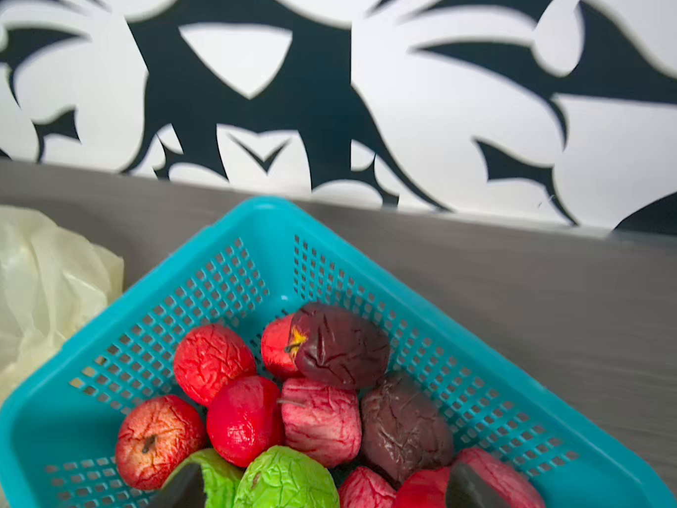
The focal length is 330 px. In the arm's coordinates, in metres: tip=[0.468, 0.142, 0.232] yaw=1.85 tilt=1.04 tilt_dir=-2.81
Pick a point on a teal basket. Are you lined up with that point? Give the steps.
Teal basket: pixel (206, 292)
Where the gripper would land if it went straight down: (356, 502)
Error right in the picture ≈ -0.127 m
Error up in the picture ≈ 0.148 m
Picture right, in the arm's axes = (cos(yaw), sin(yaw)) = (cos(1.85), sin(1.85)) = (-0.276, 0.961)
Picture up, in the arm's axes = (-sin(yaw), cos(yaw)) = (-0.961, -0.276)
Move = error right * picture right + error up * picture up = -0.127 * (-0.276, 0.961) + 0.148 * (-0.961, -0.276) = (-0.107, -0.163) m
New position = tip + move = (0.468, 0.142) + (-0.107, -0.163) = (0.361, -0.021) m
Distance to move = sqrt((-0.107)^2 + (-0.163)^2) = 0.195 m
Lined up (within 0.02 m)? 0.195 >= 0.02, so no
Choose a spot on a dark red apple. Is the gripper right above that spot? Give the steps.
Dark red apple: pixel (347, 345)
Where the gripper would land if it went straight down: (356, 502)
Error right in the picture ≈ -0.002 m
Error up in the picture ≈ 0.086 m
Picture right, in the arm's axes = (cos(yaw), sin(yaw)) = (cos(1.85), sin(1.85)) = (-0.276, 0.961)
Picture up, in the arm's axes = (-sin(yaw), cos(yaw)) = (-0.961, -0.276)
Move = error right * picture right + error up * picture up = -0.002 * (-0.276, 0.961) + 0.086 * (-0.961, -0.276) = (-0.082, -0.026) m
New position = tip + move = (0.468, 0.142) + (-0.082, -0.026) = (0.386, 0.116) m
Distance to move = sqrt((-0.082)^2 + (-0.026)^2) = 0.086 m
Lined up (within 0.02 m)? 0.086 >= 0.02, so no
